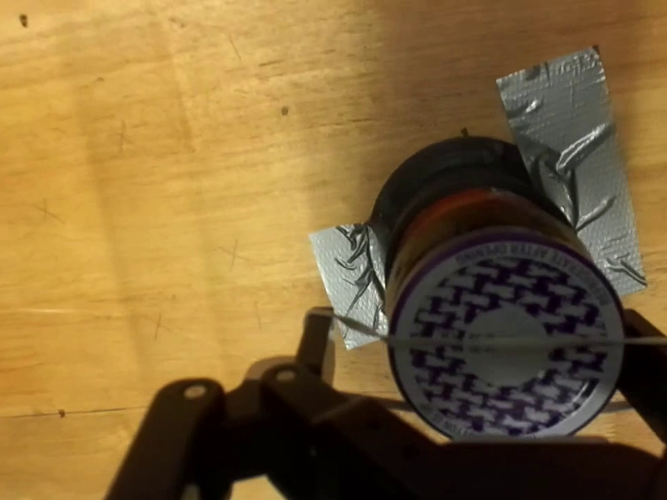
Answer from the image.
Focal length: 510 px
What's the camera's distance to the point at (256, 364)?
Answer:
around 12.0 in
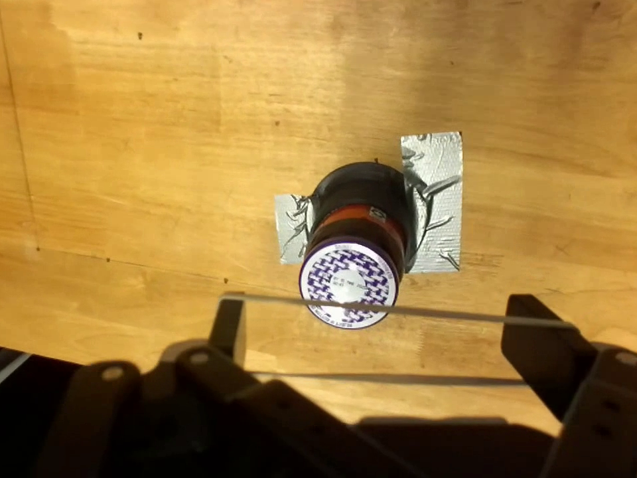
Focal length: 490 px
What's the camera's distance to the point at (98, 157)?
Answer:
around 18.5 in
